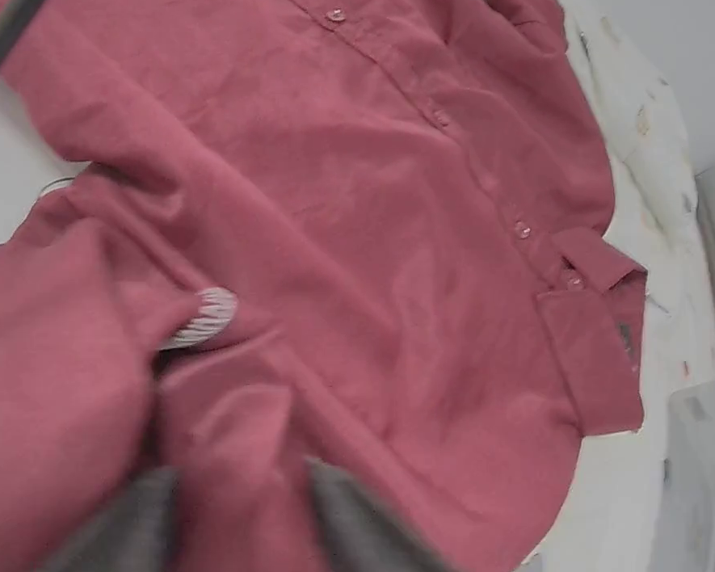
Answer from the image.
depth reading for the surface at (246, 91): 17.0 centimeters.
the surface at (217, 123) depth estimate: 15.6 centimeters.
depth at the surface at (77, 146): 8.9 centimeters.
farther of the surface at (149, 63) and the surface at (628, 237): The surface at (628, 237).
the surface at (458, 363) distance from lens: 19.0 centimeters.
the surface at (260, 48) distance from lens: 18.6 centimeters.
